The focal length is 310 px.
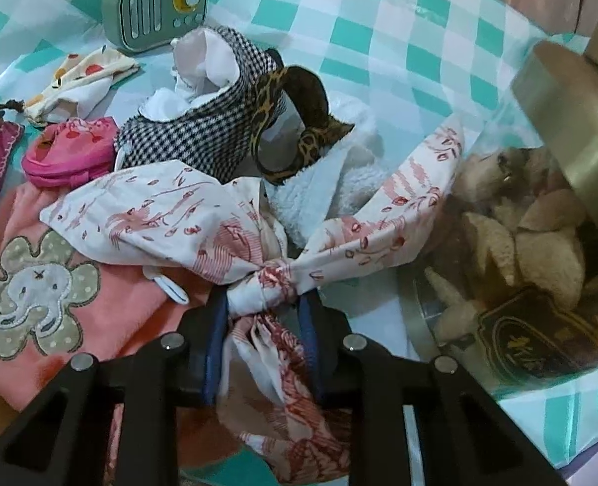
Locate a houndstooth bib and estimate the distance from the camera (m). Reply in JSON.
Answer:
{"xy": [201, 127], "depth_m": 0.136}

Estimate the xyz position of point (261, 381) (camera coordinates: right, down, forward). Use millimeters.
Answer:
(-10, 41, 82)

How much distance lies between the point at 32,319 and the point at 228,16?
1.355 ft

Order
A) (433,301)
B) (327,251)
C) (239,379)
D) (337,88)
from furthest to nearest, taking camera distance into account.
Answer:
1. (337,88)
2. (433,301)
3. (327,251)
4. (239,379)

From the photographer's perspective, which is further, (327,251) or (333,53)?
(333,53)

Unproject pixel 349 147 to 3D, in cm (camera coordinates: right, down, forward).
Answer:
(2.6, -4.7, 14.6)

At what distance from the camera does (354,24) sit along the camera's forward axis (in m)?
0.344

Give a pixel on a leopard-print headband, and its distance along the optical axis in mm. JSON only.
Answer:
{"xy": [301, 113], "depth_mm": 163}

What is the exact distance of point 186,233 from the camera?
104 mm

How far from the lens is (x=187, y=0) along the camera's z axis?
0.783 ft

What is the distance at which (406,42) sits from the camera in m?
0.353

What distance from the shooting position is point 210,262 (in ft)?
0.337

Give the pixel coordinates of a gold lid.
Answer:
[594, 127]

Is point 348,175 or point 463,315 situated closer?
point 463,315

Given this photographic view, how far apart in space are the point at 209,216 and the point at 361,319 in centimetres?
9.0

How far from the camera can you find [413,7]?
0.334 meters

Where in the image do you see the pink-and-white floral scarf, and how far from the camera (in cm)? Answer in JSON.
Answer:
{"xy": [210, 232], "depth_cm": 10.6}

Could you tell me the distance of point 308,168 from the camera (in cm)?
13.9

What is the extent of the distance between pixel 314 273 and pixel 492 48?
1.658ft

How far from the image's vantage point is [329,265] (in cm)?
11.1

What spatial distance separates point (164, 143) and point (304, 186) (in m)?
0.072
